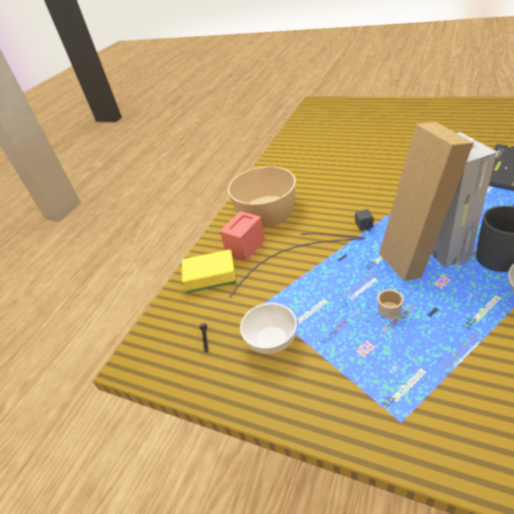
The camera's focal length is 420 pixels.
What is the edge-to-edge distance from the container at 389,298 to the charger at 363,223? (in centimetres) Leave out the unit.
17.8
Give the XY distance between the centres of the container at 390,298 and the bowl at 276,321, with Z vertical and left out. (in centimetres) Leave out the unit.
20.0
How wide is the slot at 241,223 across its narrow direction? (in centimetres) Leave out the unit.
2.6
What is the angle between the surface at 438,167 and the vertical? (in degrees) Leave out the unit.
13
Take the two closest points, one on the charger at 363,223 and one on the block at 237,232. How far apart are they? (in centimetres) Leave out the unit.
19.0
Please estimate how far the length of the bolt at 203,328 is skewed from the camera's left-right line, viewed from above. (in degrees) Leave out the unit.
79
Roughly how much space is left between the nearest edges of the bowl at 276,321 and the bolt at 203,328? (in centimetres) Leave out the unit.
6.4
